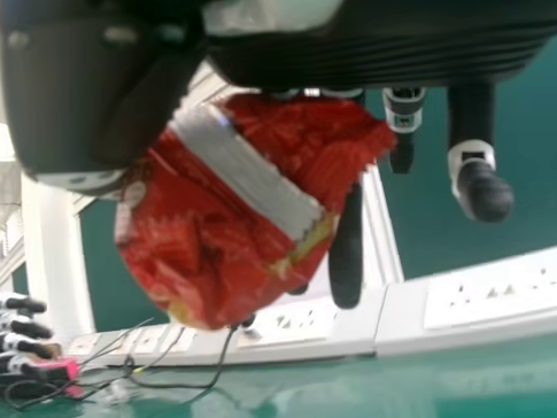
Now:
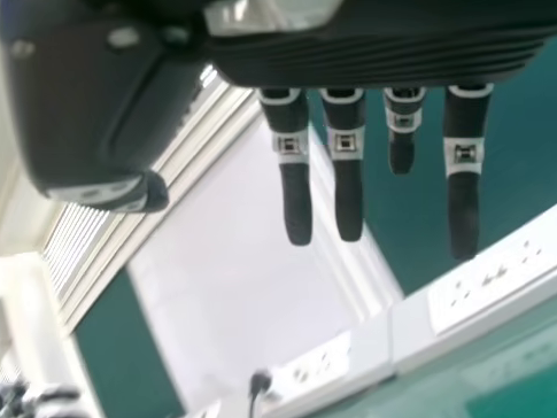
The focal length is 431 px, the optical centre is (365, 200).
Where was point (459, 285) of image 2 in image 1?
[462, 289]
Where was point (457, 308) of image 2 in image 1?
[454, 311]
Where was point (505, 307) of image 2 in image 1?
[501, 327]
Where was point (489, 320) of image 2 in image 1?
[481, 335]
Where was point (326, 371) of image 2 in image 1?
[309, 327]
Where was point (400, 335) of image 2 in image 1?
[390, 317]
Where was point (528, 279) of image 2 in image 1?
[532, 308]
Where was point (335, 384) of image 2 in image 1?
[314, 343]
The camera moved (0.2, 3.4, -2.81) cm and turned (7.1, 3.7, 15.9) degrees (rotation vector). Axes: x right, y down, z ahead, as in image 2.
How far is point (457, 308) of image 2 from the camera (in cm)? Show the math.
Same point in image 1: (454, 311)
Lens distortion: small
With the camera's turn undone = (454, 311) rotated by (-7.1, -3.7, -15.9) degrees = (463, 341)
Shift in y = 341 - 308 = 33 px
Pixels from centre = 341 - 200 = 141 px
Depth = (focal length * move down - pixels from centre * move ahead) / shift = (431 * 3.4 - 141 * (-2.81)) / 33 = (1465.4 - (-396.21)) / 33 = 1861.61 / 33 = 56.4 cm
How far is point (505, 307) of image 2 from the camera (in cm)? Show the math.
Same point in image 1: (501, 327)
Lens distortion: too large to triangulate
Depth by eye ~ 51.7 cm
